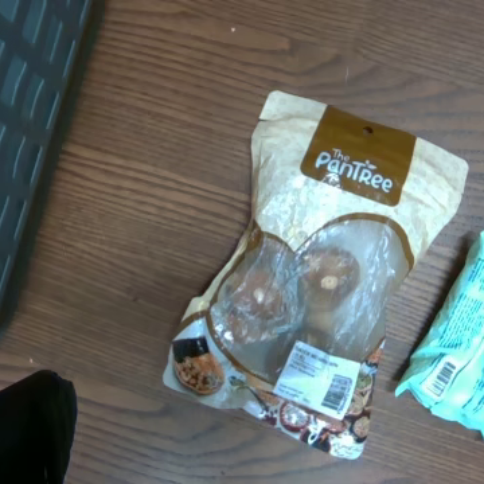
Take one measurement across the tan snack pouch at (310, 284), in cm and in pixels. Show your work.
True size: about 21.9 cm
Opposite edges: (258, 418), (374, 122)
Size in the image = sqrt((374 - 258)^2 + (418 - 122)^2) = 318 px
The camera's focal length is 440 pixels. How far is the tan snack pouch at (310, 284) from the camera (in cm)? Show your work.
Distance = focal length * true size / size in the image = 440 * 21.9 / 318 = 30.3 cm
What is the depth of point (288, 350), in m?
0.282
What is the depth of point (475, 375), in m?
0.289
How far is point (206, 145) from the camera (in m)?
0.323
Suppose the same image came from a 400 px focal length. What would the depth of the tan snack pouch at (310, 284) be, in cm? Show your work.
Distance = focal length * true size / size in the image = 400 * 21.9 / 318 = 27.5 cm
